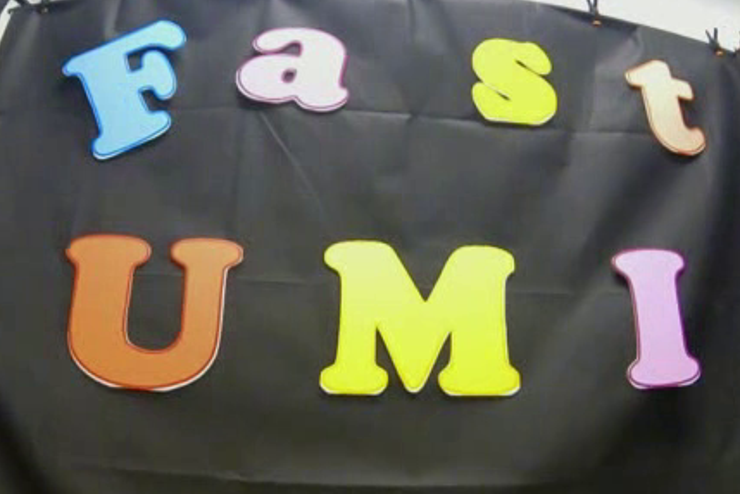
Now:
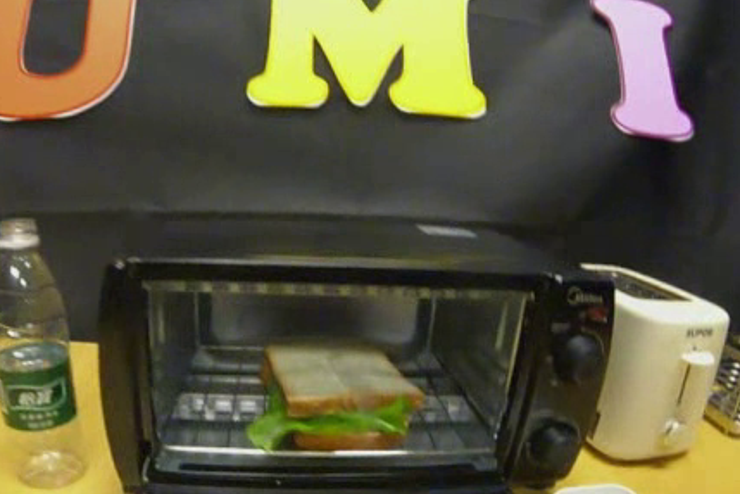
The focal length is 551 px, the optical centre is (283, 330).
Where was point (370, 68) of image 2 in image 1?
[422, 356]
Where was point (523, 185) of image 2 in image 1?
[551, 445]
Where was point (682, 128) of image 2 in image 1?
[690, 373]
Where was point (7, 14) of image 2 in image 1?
[112, 281]
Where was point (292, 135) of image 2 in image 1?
[356, 416]
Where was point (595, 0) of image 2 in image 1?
[617, 258]
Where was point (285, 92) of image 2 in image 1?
[352, 381]
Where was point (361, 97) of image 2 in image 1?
[415, 385]
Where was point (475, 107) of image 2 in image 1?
[510, 386]
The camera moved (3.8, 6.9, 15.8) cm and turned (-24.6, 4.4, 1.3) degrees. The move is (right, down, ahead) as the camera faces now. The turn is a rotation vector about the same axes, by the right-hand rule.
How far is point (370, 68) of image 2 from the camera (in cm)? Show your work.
Match in image 1: (422, 356)
Lens distortion: too large to triangulate
Depth by eye ≈ 65.3 cm
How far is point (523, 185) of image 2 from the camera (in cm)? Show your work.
Match in image 1: (551, 445)
Lens distortion: too large to triangulate
Depth by eye ≈ 68.3 cm
